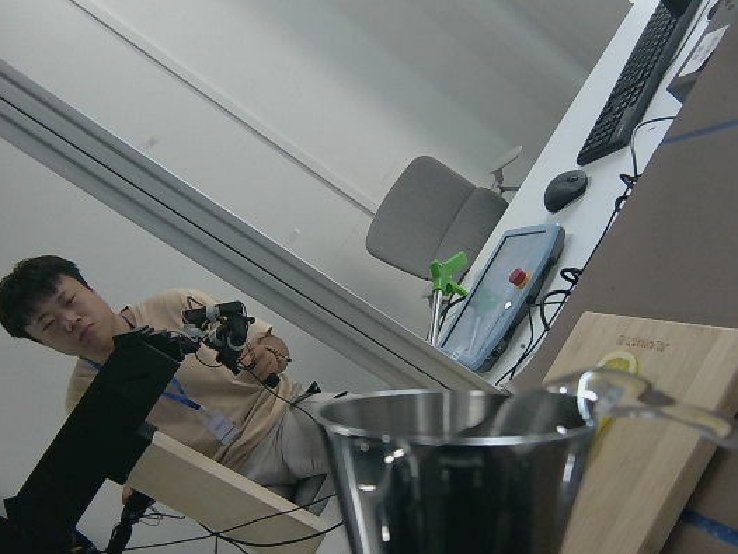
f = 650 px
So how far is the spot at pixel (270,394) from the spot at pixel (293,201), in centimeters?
104.9 centimeters
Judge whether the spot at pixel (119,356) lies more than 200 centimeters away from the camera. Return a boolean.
false
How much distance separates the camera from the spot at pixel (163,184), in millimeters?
654 millimeters
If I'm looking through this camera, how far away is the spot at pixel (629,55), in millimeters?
1392 millimeters
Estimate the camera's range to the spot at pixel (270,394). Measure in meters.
1.775 meters
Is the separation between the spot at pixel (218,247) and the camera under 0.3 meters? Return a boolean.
false
